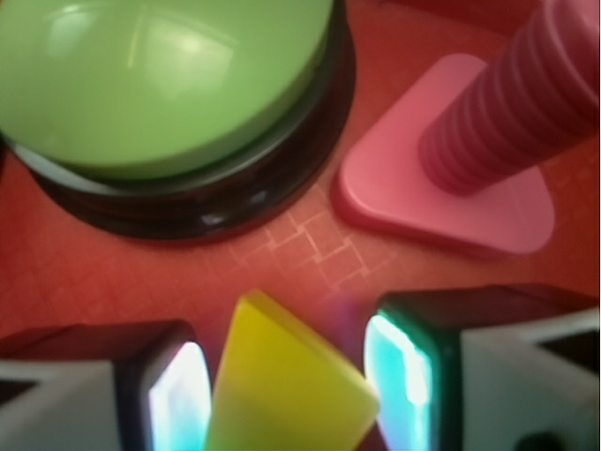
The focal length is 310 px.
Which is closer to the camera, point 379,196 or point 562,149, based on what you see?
point 562,149

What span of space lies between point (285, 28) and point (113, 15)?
0.028 metres

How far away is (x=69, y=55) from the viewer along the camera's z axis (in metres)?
0.045

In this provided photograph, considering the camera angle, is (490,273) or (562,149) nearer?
(562,149)

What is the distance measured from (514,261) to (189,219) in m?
0.079

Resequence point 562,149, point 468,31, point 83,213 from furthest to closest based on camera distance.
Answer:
1. point 468,31
2. point 83,213
3. point 562,149

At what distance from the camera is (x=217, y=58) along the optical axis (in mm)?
46

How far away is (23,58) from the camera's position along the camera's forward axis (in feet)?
0.150

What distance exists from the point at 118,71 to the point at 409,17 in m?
0.082

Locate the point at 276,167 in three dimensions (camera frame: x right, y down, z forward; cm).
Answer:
(-0.2, -1.2, 6.1)

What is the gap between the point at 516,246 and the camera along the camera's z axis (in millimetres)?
62

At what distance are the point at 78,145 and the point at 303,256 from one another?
50 millimetres

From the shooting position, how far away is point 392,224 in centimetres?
6.6

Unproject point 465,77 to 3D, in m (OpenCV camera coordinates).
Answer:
(0.041, -0.035, 0.067)

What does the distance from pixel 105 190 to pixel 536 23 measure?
0.065 meters

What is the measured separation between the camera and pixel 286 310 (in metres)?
0.072

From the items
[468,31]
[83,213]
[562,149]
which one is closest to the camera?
[562,149]

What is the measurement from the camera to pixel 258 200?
0.063 metres

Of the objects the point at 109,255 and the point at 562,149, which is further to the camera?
the point at 109,255

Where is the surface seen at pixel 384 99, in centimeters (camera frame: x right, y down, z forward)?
(2.6, -3.5, 8.1)

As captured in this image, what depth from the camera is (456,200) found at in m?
0.063

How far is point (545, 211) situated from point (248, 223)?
0.210ft

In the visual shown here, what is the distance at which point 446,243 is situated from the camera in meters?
0.070
